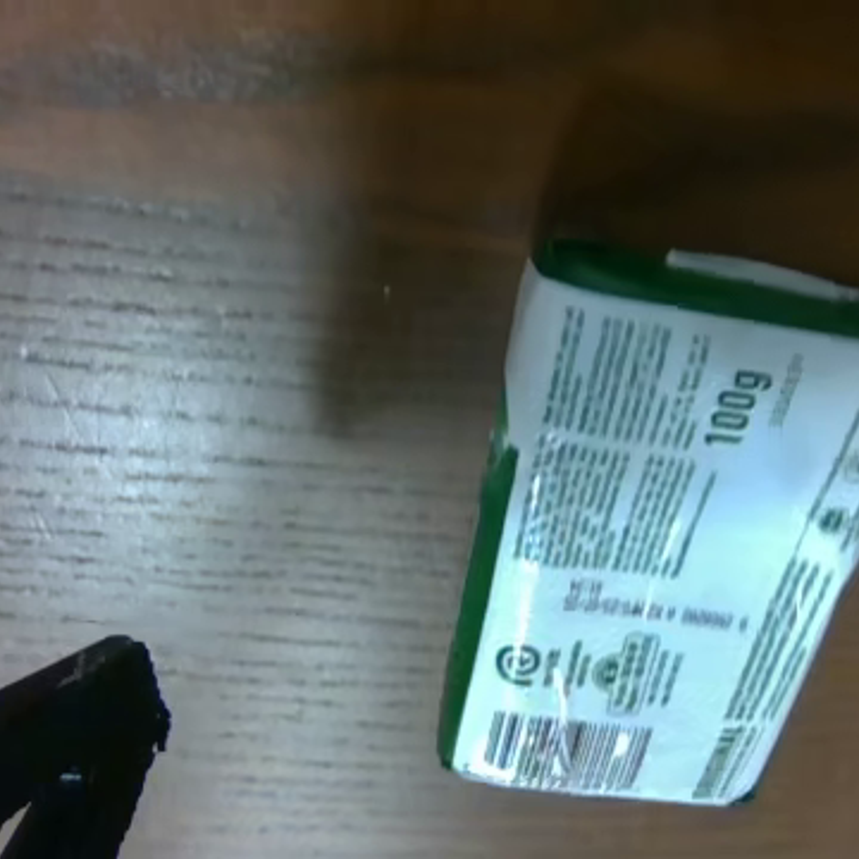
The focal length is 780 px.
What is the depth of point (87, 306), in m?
0.12
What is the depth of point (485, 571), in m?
0.11
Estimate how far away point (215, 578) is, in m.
0.14
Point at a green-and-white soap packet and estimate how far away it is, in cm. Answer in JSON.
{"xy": [681, 554], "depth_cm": 10.8}
